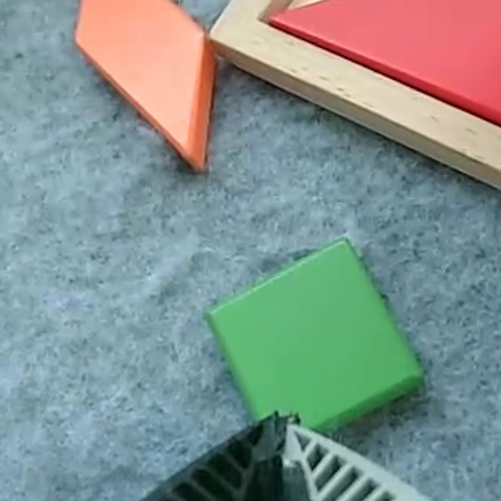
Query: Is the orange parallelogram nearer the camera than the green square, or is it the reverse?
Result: The green square.
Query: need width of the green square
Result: 0.036 m.
